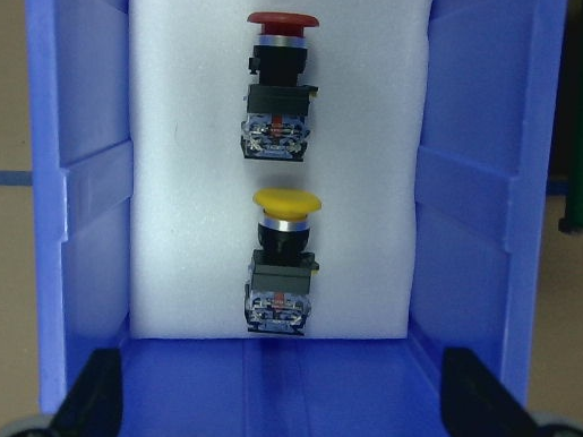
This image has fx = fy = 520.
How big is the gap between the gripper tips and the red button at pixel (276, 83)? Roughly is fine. The red button at pixel (276, 83) is 16 centimeters away.
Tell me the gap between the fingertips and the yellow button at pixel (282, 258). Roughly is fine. I estimate 13 centimeters.
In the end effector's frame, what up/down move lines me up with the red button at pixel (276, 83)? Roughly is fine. The up/down move of the end effector in its own frame that lines it up with the red button at pixel (276, 83) is 9 centimeters up.
